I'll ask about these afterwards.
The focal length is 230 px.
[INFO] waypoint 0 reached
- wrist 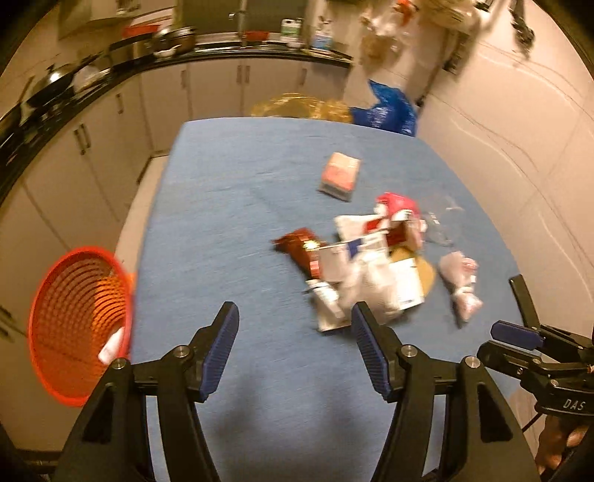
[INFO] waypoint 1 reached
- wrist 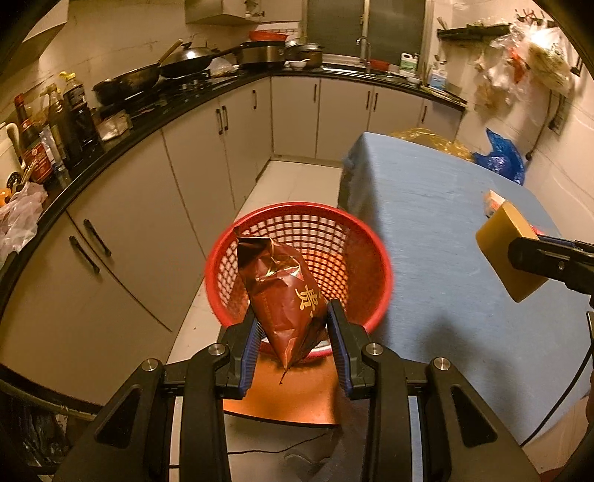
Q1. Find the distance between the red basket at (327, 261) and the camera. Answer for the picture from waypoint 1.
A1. 342 millimetres.

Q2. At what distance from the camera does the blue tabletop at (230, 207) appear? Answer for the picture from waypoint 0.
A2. 296 millimetres.

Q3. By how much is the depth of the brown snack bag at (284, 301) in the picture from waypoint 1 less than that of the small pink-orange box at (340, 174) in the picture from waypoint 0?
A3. 248 millimetres.

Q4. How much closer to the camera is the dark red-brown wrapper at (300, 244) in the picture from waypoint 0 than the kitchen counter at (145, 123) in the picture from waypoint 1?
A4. 232 millimetres.

